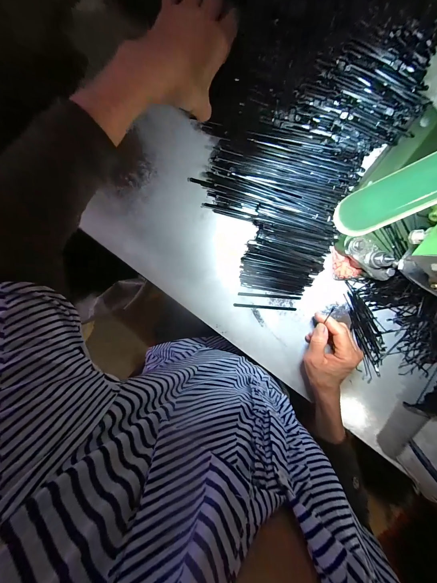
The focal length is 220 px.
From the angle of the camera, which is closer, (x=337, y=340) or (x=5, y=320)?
(x=5, y=320)

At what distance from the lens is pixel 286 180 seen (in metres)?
0.306

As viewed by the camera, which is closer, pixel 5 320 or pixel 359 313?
pixel 5 320

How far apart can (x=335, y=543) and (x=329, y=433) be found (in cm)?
21.1

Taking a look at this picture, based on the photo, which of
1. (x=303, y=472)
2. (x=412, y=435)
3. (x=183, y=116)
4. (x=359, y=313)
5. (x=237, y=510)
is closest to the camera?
(x=237, y=510)

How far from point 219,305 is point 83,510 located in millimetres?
262

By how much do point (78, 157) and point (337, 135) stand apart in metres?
0.304

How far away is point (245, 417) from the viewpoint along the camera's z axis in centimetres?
23.4

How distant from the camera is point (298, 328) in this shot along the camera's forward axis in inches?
14.51

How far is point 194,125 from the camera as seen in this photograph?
1.009 feet

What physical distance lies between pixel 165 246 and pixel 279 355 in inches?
9.89

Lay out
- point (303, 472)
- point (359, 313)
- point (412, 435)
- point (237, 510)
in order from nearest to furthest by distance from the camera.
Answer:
point (237, 510) < point (303, 472) < point (359, 313) < point (412, 435)

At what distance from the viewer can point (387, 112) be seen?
0.279 meters

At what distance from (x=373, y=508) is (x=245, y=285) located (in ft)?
3.485

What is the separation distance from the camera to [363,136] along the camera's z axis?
297 mm

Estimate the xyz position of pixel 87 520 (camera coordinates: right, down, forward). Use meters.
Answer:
(-0.071, 0.123, 0.121)

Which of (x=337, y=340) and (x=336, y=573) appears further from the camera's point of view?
(x=337, y=340)

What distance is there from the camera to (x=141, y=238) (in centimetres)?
33.0

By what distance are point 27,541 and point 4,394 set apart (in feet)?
0.233

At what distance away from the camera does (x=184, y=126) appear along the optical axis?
1.004ft

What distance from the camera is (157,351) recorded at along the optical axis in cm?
45.6

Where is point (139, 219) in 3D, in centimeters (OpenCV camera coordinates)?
(-11.5, -10.4, 32.5)

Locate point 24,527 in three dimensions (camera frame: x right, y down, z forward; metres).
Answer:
(-0.091, 0.110, 0.105)
